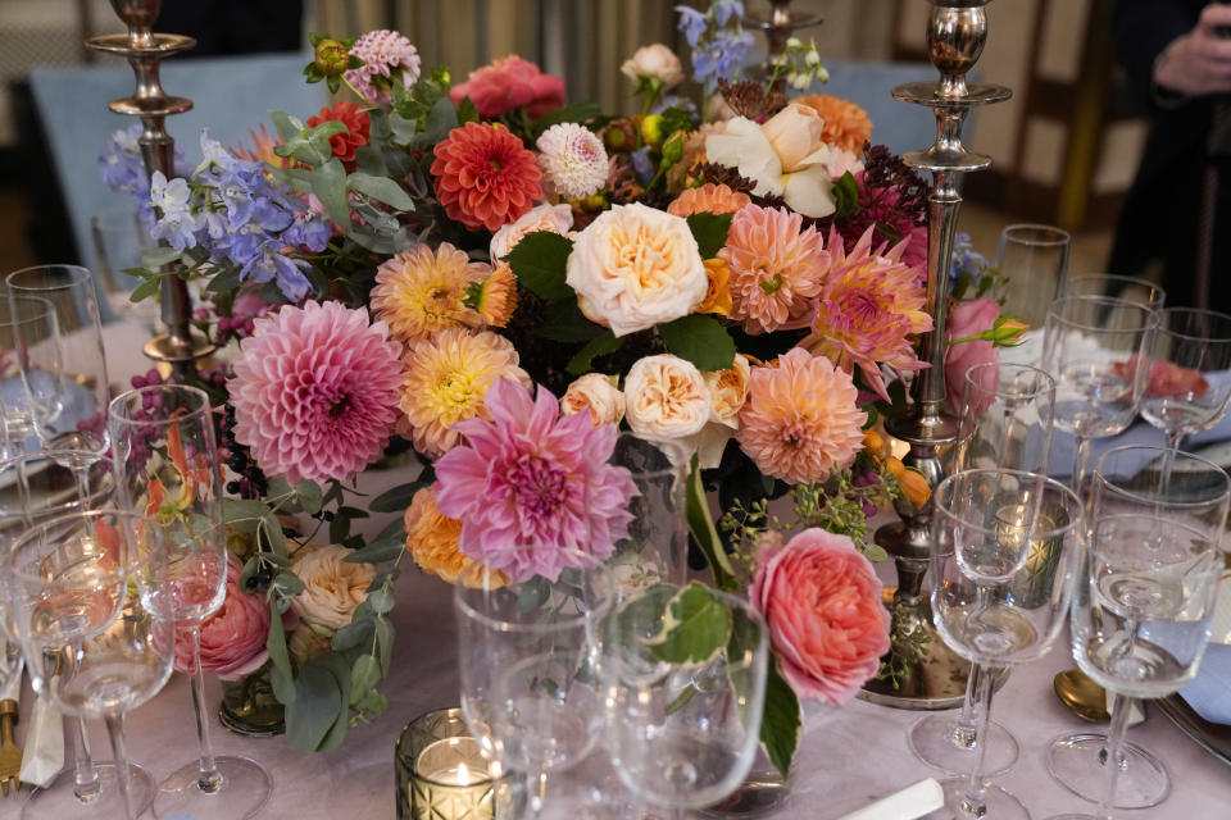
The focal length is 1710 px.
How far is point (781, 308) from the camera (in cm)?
102.4
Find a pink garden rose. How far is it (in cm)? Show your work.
Pixel: (821, 614)
Edge pixels: (798, 534), (846, 701)
Size in the image = sqrt((846 - 798)^2 + (701 - 534)^2) = 174 px
True size: about 9.1 cm
Distance = focal length * true size / size in the image = 1710 * 9.1 / 174 = 89.4 cm
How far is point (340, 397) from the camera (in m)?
0.98
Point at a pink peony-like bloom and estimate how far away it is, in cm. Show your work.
Pixel: (534, 484)
Edge pixels: (457, 446), (626, 536)
Size in the image = sqrt((626 - 457)^2 + (536 - 446)^2) = 191 px
True size: about 10.2 cm
Distance = focal length * true size / size in the image = 1710 * 10.2 / 191 = 91.3 cm
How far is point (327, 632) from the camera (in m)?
1.01
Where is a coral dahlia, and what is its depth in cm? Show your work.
Pixel: (316, 391)
Edge pixels: (285, 475), (346, 308)
Size in the image = sqrt((346 - 285)^2 + (475 - 308)^2) = 178 px
True size: about 10.2 cm
Distance = focal length * true size / size in the image = 1710 * 10.2 / 178 = 98.0 cm
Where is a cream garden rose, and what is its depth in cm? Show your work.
Pixel: (636, 269)
Edge pixels: (568, 267), (704, 270)
Size in the image = sqrt((704 - 568)^2 + (270 - 267)^2) = 136 px
True size: about 7.6 cm
Distance = focal length * true size / size in the image = 1710 * 7.6 / 136 = 95.6 cm
